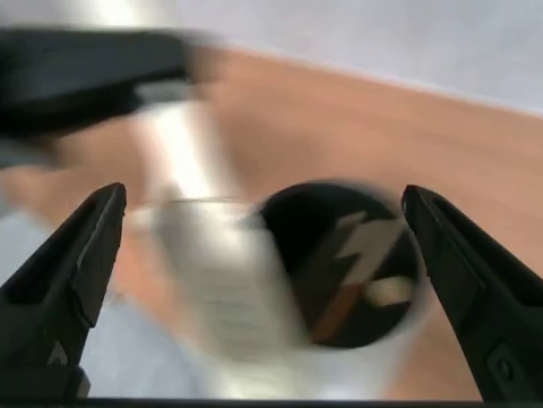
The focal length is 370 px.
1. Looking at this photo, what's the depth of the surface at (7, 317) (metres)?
around 0.065 metres
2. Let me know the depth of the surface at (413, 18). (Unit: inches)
around 25.5 inches
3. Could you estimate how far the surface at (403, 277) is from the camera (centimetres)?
around 26.9 centimetres
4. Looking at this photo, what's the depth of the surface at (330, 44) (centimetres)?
around 77.2 centimetres
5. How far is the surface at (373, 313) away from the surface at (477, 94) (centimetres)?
around 58.3 centimetres
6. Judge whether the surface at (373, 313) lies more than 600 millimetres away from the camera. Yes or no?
no
